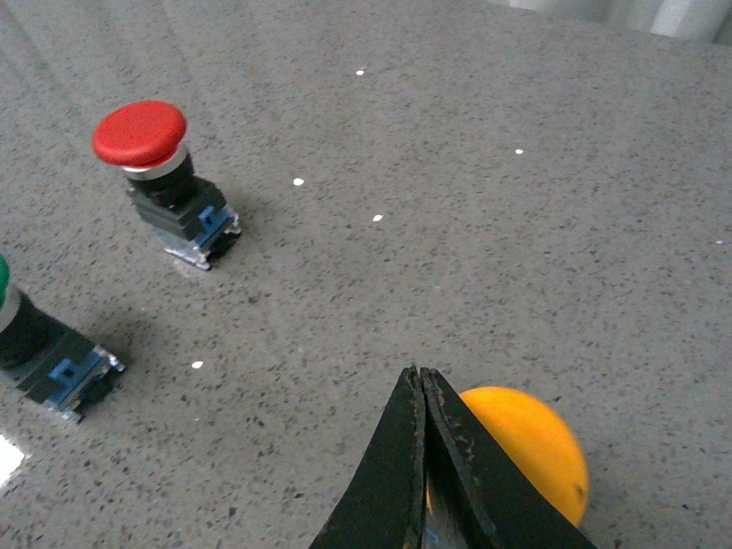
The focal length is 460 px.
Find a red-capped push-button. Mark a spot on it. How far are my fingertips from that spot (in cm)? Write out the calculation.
Where the fingertips would meet: at (402, 382), depth ≈ 10.0 cm
Red-capped push-button: at (141, 134), depth ≈ 18.1 cm
Ahead = object depth - fingertip depth = 18.1 - 10.0 = 8.1 cm
Right of the fingertips ≈ -9.8 cm
Down from the fingertips ≈ -8.1 cm
Straight-line distance = √(ahead² + right² + down²) = √(8.1² + (-9.8)² + (-8.1)²) = 15.1 cm
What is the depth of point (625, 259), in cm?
22.5
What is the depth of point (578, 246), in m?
0.231
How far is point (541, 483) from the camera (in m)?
0.098
